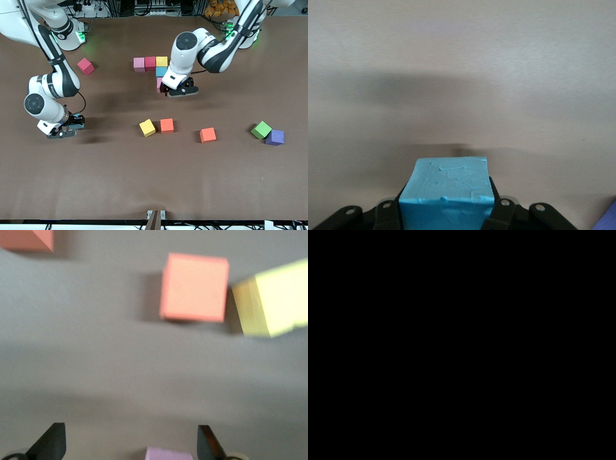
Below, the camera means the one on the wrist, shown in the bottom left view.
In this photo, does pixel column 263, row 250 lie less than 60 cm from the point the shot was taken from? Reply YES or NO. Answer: YES
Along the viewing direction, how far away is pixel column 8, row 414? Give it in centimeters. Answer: 27.7
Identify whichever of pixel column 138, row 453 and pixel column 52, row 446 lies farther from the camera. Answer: pixel column 138, row 453
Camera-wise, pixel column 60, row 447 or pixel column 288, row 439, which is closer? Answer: pixel column 60, row 447
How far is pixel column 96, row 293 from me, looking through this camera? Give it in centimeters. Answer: 27.8
